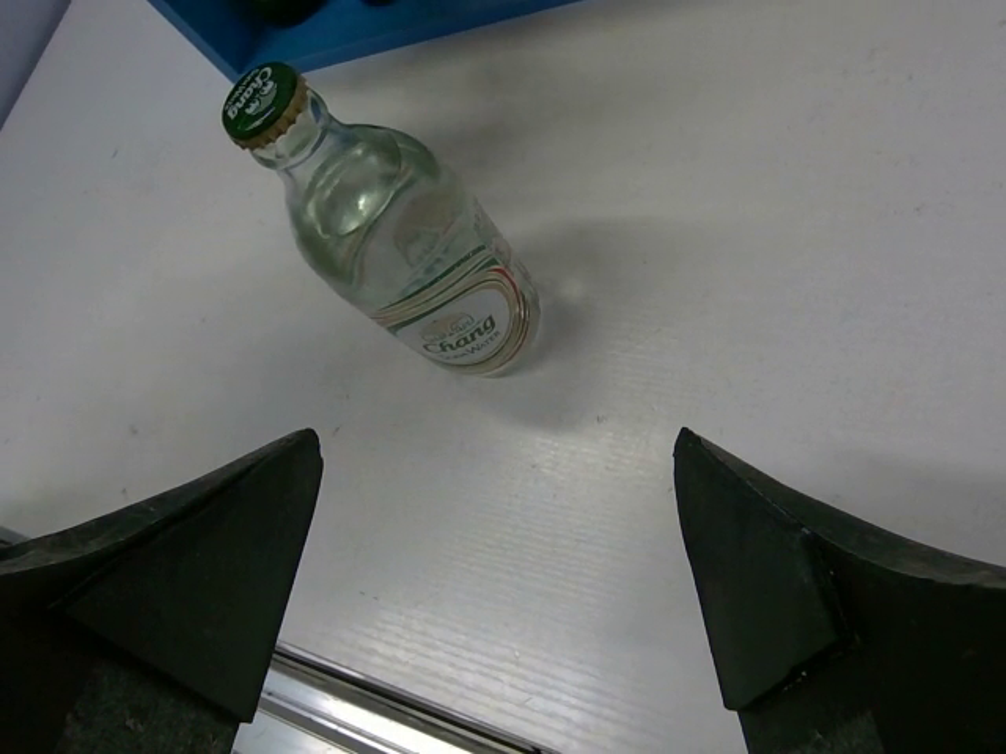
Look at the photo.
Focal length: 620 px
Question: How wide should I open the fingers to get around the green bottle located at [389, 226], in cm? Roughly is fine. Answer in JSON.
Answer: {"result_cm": 5}

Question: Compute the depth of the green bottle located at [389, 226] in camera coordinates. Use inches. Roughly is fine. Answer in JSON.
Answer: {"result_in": 7}

